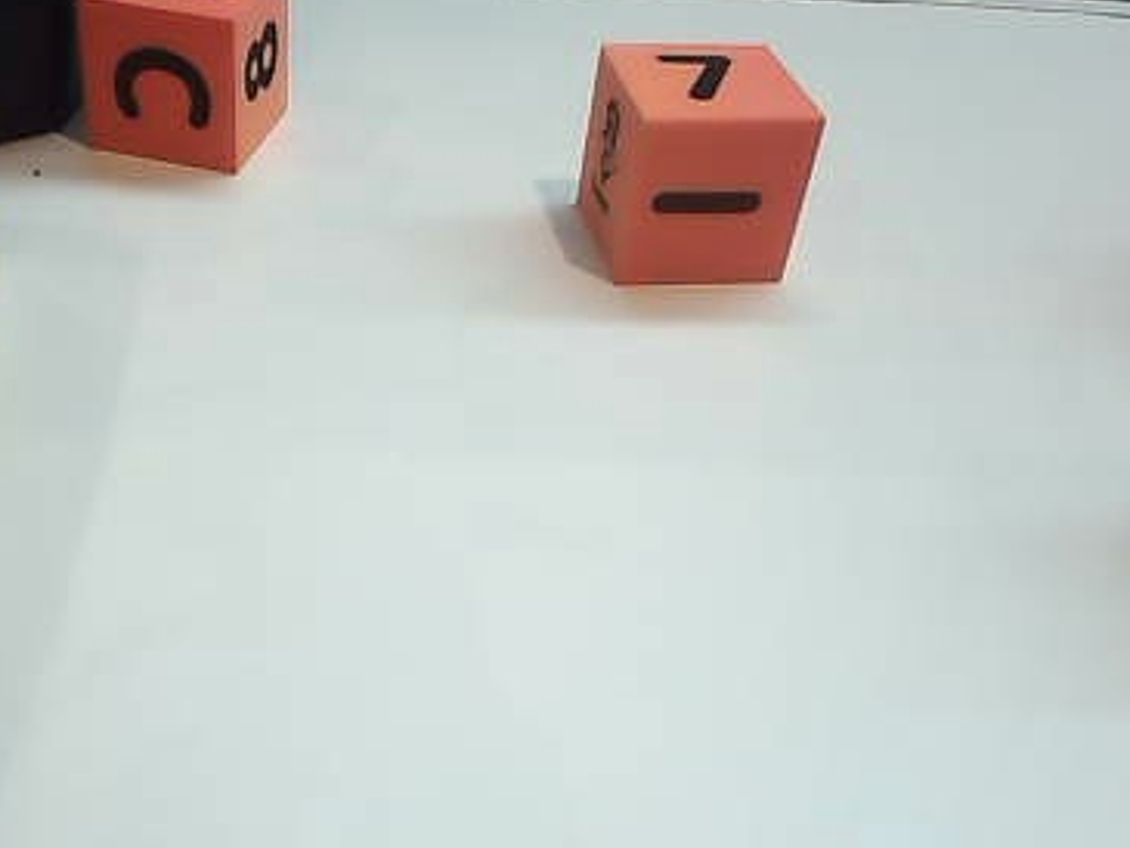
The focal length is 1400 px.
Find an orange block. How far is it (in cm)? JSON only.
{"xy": [184, 26], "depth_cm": 41.7}
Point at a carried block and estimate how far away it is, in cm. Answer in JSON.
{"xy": [707, 128], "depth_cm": 37.3}
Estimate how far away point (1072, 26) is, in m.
0.584
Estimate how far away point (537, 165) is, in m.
0.459
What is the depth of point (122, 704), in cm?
26.9
